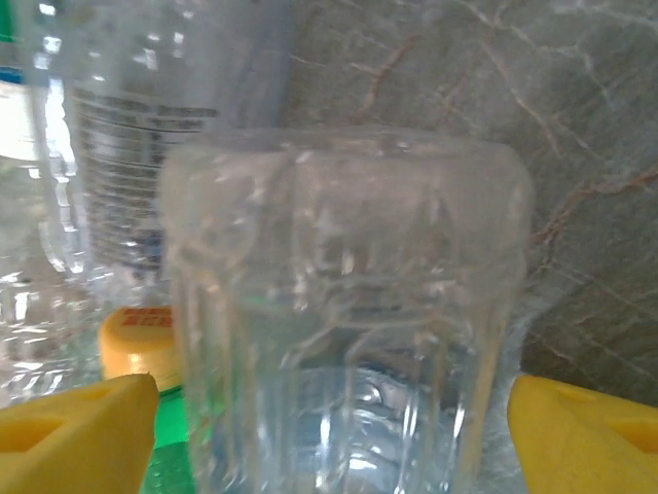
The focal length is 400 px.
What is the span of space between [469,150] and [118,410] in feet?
0.289

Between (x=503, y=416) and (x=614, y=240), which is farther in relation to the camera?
(x=503, y=416)

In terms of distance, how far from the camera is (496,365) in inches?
3.97

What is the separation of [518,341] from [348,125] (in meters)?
0.068

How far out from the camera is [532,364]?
9.7 cm

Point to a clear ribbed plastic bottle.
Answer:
(349, 341)

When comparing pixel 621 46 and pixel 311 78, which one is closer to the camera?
pixel 621 46

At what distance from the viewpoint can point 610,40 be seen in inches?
2.79

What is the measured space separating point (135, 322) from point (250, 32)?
0.093 meters

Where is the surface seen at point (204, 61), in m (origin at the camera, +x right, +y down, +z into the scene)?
(-0.035, -0.050, 0.109)

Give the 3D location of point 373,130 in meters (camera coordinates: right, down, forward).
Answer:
(0.010, -0.028, 0.101)

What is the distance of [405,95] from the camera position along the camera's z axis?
0.307ft

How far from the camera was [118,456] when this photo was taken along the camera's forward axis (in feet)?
0.254

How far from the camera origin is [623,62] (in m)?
0.071

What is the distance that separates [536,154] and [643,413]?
0.052 meters

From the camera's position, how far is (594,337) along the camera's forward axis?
0.087 meters

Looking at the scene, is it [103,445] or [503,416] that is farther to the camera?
[503,416]

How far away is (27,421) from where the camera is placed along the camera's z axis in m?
0.070
